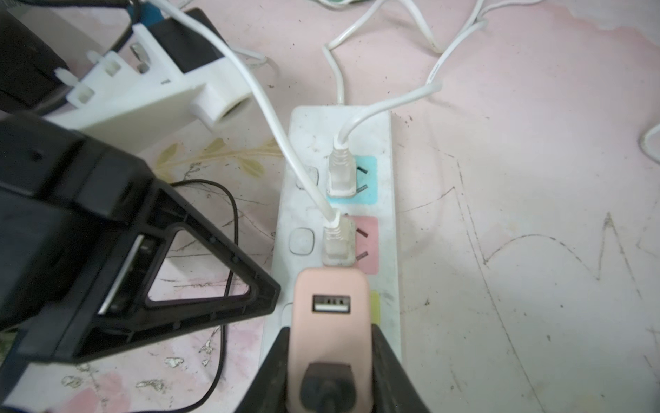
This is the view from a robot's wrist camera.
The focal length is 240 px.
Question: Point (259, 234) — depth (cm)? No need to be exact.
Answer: Approximately 19 centimeters.

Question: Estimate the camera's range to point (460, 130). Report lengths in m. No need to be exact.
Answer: Its depth is about 0.21 meters.

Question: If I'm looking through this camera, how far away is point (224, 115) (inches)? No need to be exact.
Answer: Estimated at 5 inches.

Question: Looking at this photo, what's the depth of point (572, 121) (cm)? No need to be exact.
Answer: That's 21 centimeters.

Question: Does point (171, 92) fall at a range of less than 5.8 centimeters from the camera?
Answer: Nope

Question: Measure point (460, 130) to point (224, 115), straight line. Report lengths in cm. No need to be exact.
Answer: The distance is about 19 centimeters.

